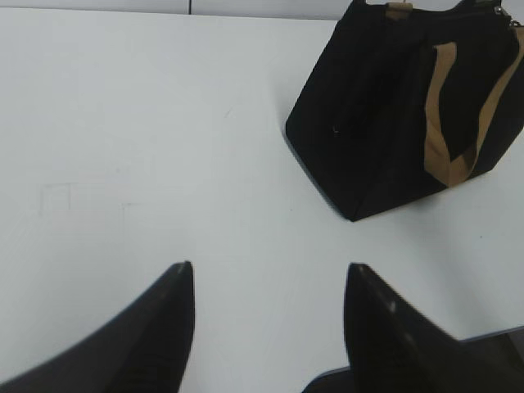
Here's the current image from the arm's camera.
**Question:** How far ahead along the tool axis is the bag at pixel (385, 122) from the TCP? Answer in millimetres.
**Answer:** 243 mm

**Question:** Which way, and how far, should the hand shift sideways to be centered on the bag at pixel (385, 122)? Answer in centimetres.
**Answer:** 10.0 cm right

